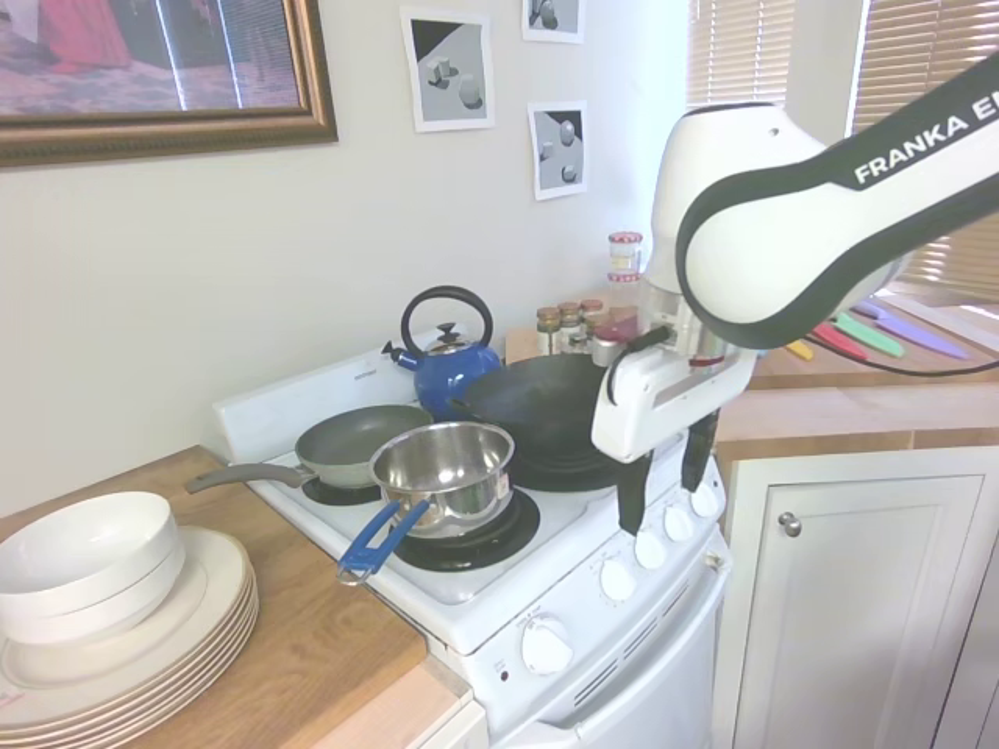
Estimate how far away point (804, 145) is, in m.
0.400
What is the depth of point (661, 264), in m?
0.472
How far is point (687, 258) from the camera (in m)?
0.358
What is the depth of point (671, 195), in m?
0.445
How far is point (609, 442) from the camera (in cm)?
48.1
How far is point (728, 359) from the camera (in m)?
0.545
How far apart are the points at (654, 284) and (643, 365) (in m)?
0.071
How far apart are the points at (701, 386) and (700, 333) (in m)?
0.071
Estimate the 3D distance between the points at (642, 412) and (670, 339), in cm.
6.2
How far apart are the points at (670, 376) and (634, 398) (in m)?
0.044
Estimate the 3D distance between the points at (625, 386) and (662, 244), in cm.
11.2
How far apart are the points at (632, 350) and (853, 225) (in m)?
0.182
